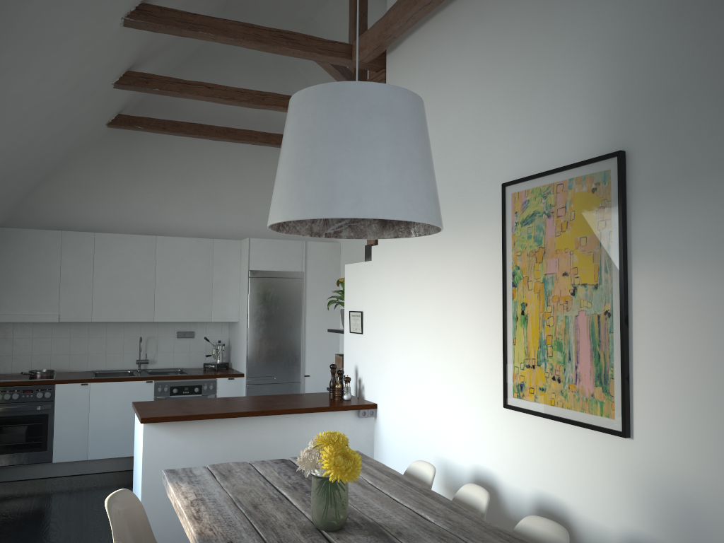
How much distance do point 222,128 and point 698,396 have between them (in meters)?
5.83

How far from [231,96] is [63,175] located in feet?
7.59

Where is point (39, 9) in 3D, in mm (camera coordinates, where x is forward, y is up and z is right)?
(2949, 1232, -1515)

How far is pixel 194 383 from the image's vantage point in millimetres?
6423

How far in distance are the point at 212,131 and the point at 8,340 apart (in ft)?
9.96

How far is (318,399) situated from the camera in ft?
16.0

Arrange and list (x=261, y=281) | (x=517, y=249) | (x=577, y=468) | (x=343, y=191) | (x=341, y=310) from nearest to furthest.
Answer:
(x=343, y=191) < (x=577, y=468) < (x=517, y=249) < (x=341, y=310) < (x=261, y=281)

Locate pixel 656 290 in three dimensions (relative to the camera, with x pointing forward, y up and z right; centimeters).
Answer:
(246, -7, 116)

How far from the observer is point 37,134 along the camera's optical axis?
4677mm

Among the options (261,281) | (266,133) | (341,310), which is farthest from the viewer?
(266,133)

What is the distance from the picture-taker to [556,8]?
304 cm

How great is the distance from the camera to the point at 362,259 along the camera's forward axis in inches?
260

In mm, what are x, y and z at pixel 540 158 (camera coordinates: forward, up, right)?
(3109, 563, 885)

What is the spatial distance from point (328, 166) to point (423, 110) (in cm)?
48

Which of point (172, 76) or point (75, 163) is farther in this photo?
point (172, 76)

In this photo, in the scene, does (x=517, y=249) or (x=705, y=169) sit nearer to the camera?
(x=705, y=169)

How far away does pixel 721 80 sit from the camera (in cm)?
224

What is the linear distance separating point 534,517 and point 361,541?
0.75 m

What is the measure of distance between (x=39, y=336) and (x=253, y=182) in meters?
2.89

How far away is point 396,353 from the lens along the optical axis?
4.44 m

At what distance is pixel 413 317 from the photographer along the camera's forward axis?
13.9 ft

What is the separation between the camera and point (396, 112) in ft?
7.48

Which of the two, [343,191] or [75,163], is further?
[75,163]
